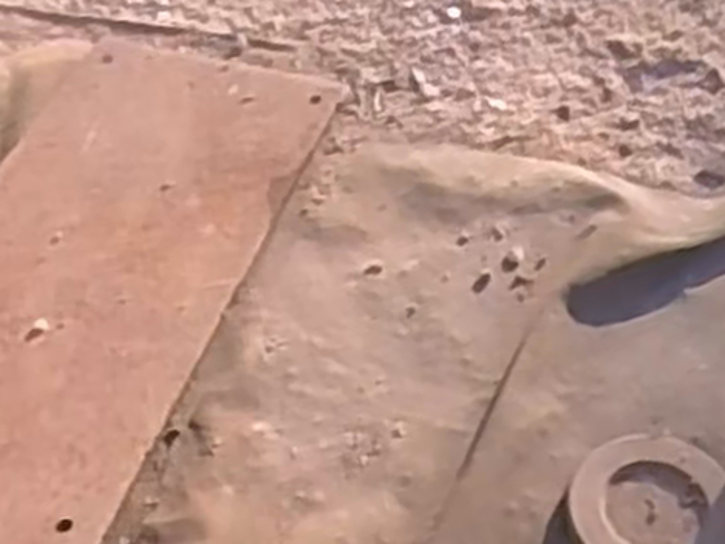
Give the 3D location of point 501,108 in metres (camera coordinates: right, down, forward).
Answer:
(0.135, -0.158, 1.201)

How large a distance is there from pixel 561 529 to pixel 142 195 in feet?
1.56

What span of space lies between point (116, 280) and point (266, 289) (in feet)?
0.41

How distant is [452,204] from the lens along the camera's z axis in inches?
43.36

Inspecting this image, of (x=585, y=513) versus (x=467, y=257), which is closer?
(x=585, y=513)

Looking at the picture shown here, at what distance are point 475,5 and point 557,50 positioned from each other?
11.0 cm

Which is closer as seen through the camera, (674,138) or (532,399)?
(532,399)

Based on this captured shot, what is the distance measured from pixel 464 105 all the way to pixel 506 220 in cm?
16.9

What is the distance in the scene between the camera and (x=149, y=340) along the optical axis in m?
0.98

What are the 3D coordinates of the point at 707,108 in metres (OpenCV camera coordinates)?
(0.338, -0.160, 1.201)

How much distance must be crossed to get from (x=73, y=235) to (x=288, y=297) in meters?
0.20

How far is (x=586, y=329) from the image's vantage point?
3.254 ft

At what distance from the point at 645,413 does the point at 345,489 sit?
24.1 centimetres

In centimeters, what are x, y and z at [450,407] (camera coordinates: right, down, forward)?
(6.8, 10.5, 95.1)

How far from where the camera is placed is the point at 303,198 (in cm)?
110.6

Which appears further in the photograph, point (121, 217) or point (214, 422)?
point (121, 217)

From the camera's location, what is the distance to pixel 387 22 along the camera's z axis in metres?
1.29

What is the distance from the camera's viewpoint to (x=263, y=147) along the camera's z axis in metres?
1.14

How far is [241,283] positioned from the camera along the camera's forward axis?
1.03 m

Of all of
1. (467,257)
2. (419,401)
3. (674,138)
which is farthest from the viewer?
(674,138)

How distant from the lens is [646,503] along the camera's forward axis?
2.871 feet

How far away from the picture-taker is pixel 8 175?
111.6 centimetres

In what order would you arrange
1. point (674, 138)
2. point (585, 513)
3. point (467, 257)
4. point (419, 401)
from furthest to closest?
point (674, 138)
point (467, 257)
point (419, 401)
point (585, 513)
